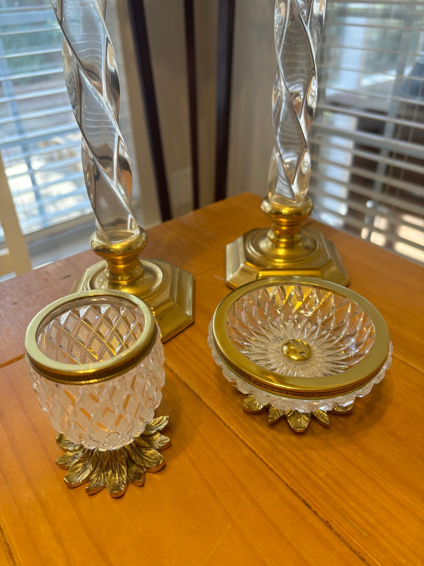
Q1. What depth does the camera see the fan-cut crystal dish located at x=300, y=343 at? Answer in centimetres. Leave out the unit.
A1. 43.1

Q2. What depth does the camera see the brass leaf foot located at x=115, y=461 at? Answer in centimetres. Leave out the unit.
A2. 36.4

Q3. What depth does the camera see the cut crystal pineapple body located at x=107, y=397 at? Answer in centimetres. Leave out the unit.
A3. 32.8

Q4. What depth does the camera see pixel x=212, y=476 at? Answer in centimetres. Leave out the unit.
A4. 36.0

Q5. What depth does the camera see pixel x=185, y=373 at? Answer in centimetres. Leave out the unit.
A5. 42.7

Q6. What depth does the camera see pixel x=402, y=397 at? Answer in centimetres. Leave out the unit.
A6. 40.4

